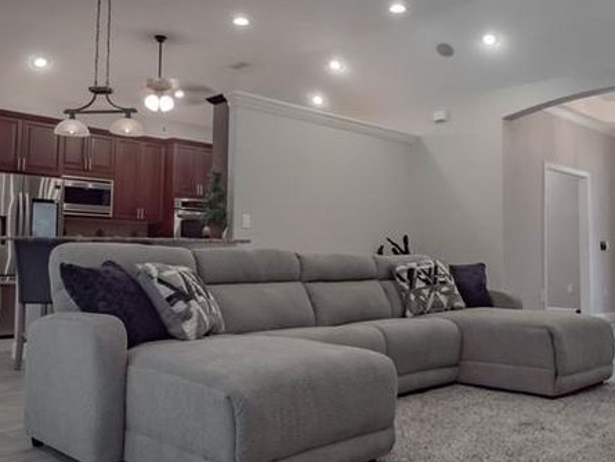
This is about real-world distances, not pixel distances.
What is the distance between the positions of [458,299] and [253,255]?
159 cm

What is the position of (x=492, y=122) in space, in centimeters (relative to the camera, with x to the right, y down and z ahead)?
(201, -117, 712)

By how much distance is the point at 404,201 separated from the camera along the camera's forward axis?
788 centimetres

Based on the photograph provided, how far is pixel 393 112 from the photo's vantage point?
317 inches

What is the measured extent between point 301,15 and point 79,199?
3.48 m

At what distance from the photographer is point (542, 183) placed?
7.73m

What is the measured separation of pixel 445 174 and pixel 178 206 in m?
3.44

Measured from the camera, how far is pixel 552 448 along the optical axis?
280 cm

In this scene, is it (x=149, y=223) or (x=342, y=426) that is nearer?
(x=342, y=426)

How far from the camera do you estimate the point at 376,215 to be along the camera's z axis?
7563mm

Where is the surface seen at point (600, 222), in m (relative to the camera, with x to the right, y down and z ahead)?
(3.97, -0.12, 8.83)

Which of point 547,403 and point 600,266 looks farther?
point 600,266

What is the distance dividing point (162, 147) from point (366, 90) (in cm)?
272

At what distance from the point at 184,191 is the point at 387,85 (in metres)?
2.98

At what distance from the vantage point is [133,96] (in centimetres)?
842

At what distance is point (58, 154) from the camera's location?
7.84m

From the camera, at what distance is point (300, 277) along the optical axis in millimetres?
4225

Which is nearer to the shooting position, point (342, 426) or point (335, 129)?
point (342, 426)

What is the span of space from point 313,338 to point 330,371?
40.6 inches

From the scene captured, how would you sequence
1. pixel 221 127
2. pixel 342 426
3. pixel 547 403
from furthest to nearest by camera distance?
pixel 221 127 → pixel 547 403 → pixel 342 426

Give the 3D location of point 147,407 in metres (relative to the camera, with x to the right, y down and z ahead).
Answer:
(-0.57, 0.64, 2.50)

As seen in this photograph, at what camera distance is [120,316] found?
9.33ft

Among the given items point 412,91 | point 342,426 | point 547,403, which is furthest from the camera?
point 412,91
